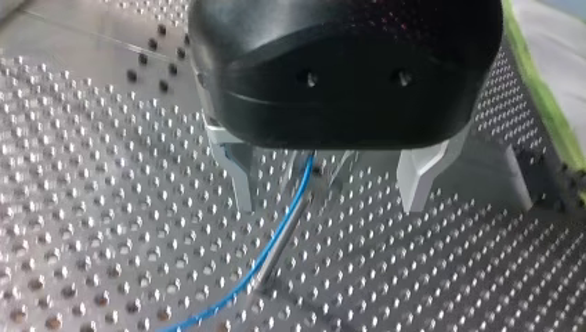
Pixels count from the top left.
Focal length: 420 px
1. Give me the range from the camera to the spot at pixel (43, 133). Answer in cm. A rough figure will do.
approx. 34 cm
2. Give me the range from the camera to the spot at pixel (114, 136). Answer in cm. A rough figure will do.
approx. 35 cm
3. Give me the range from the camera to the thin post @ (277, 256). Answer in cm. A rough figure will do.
approx. 29 cm
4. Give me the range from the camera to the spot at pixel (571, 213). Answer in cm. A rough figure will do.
approx. 49 cm
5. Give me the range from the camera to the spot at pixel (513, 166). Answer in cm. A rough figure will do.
approx. 52 cm
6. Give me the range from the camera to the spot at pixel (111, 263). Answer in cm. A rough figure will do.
approx. 29 cm
